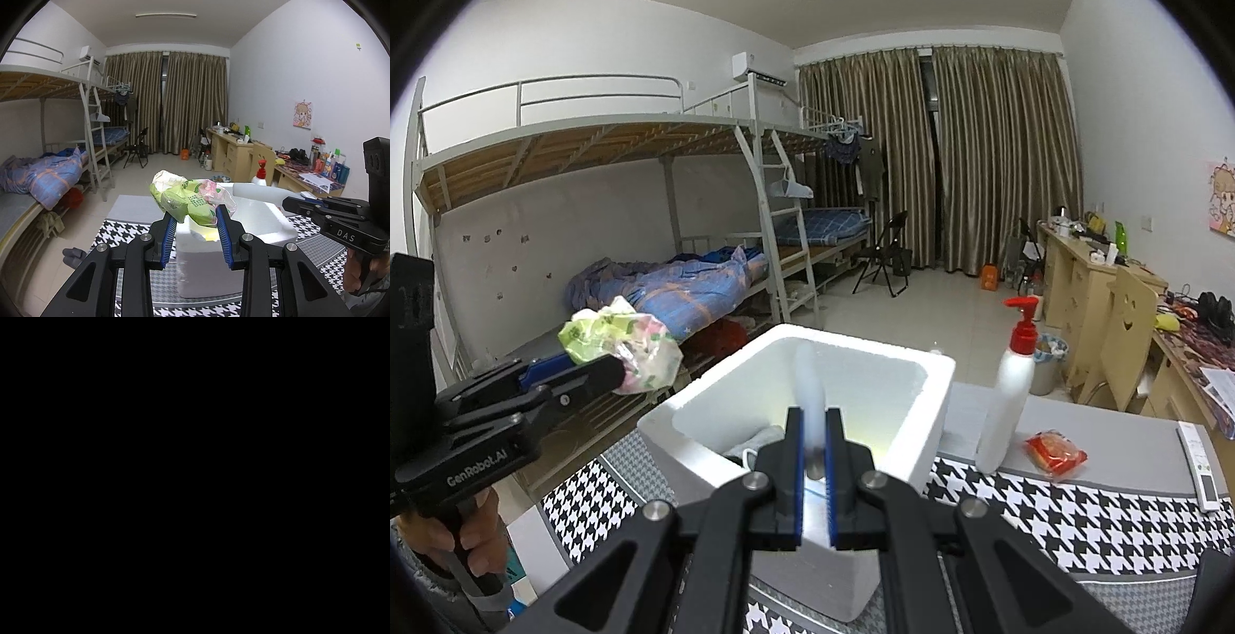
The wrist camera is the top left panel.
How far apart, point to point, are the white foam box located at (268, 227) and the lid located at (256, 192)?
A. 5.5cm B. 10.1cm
B.
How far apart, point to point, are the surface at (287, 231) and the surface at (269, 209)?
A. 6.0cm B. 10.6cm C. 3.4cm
A.
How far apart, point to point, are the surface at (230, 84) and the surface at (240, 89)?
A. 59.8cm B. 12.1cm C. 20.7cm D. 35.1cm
A.
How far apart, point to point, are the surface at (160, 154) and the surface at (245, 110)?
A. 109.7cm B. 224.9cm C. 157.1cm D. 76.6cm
B.
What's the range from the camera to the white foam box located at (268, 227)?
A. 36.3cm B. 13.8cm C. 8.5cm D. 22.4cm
D.
